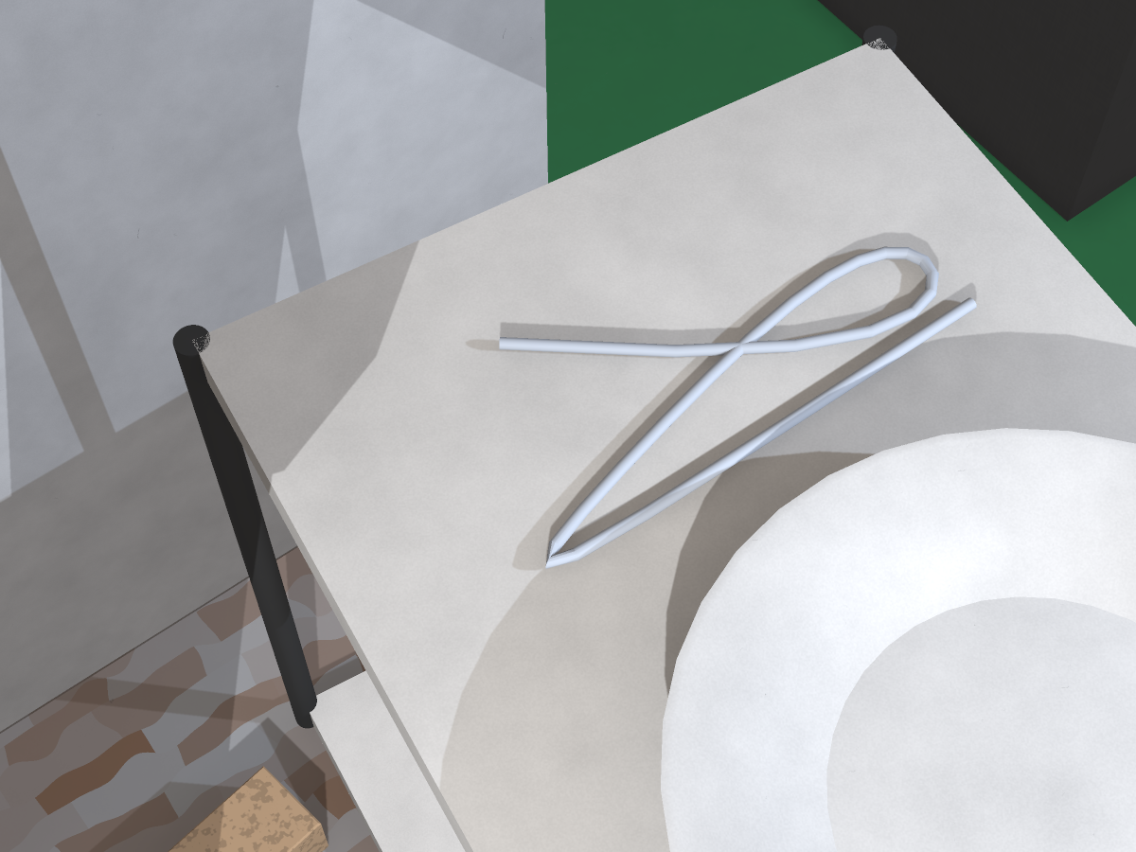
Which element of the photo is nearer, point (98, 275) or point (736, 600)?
point (736, 600)

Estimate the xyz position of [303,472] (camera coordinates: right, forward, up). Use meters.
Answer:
(-0.082, 0.572, -0.015)

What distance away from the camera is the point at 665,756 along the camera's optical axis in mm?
498

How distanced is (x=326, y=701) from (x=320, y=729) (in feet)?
0.045

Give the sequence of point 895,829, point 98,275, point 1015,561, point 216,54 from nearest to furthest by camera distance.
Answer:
point 895,829 → point 1015,561 → point 216,54 → point 98,275

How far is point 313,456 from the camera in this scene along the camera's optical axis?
1.887 feet

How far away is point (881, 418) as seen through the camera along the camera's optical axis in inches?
22.91

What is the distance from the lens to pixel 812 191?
63.0 cm

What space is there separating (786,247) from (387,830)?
1.136ft

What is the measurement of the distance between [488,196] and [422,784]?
55.7cm

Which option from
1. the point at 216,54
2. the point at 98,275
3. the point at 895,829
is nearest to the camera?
the point at 895,829

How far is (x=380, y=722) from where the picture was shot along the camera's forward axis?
843 millimetres

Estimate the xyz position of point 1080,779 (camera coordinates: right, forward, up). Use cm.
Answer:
(14.3, 51.4, -9.9)

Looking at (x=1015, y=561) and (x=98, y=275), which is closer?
(x=1015, y=561)

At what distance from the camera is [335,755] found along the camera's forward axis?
2.738 feet

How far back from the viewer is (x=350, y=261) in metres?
1.235

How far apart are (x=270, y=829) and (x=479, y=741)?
308mm

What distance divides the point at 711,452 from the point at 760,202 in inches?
4.01

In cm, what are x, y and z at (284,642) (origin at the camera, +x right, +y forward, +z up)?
(-12.0, 78.0, -9.2)

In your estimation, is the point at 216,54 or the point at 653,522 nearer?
the point at 653,522

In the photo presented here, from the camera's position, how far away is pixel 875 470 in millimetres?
546

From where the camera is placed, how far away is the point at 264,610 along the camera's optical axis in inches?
29.71

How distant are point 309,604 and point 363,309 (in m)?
0.320
